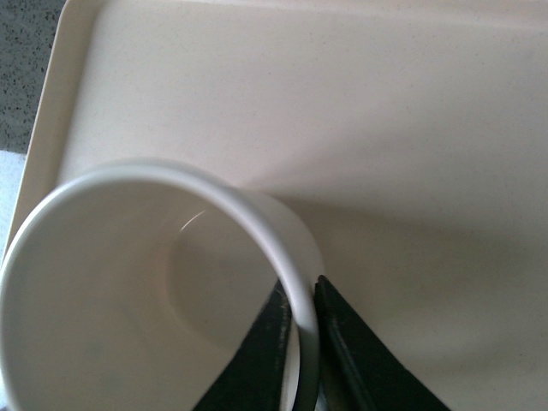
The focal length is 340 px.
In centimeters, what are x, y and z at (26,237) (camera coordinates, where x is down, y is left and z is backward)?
(0.9, 7.5, -10.3)

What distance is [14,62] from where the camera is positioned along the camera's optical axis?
0.740 feet

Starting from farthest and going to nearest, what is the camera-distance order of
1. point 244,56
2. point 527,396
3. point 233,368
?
1. point 244,56
2. point 527,396
3. point 233,368

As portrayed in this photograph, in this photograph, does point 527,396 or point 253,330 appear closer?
point 253,330

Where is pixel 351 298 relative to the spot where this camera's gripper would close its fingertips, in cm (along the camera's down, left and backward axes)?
(2.0, -2.9, -6.1)

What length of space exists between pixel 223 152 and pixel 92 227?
3.27 inches

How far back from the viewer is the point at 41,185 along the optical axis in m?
0.206

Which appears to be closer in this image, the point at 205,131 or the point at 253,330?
the point at 253,330

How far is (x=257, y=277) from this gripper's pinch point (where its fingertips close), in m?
0.071

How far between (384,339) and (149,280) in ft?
0.378

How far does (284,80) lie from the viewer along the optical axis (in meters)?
0.178

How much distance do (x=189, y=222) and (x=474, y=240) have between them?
135mm

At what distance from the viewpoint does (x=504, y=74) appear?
0.153 m

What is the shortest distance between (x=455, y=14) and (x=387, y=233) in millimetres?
107

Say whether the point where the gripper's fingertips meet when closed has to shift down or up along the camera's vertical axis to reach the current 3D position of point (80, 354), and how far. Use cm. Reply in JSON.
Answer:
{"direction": "down", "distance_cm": 3.0}

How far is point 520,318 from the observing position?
0.144m

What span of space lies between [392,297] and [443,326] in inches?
0.96

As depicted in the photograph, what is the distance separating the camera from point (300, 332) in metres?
0.081

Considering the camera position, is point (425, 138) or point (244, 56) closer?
point (425, 138)

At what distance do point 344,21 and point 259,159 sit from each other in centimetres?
8.2

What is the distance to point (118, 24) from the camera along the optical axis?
20.7 cm

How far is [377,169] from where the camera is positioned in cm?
16.3

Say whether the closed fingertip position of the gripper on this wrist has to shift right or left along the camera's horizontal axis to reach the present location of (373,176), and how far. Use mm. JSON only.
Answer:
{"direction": "right", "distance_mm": 40}

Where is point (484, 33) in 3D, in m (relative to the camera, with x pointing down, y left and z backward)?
(-0.082, -0.097, -0.157)

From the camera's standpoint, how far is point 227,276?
171 mm

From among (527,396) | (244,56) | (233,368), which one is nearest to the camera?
(233,368)

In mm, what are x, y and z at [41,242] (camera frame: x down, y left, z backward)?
(10, 73, -107)
